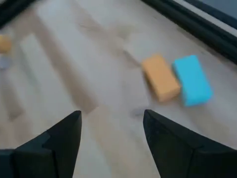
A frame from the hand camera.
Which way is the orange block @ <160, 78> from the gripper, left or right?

right

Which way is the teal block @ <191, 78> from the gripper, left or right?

right

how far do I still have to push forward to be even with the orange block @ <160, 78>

11.2 centimeters

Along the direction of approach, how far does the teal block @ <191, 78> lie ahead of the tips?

10.1 centimeters

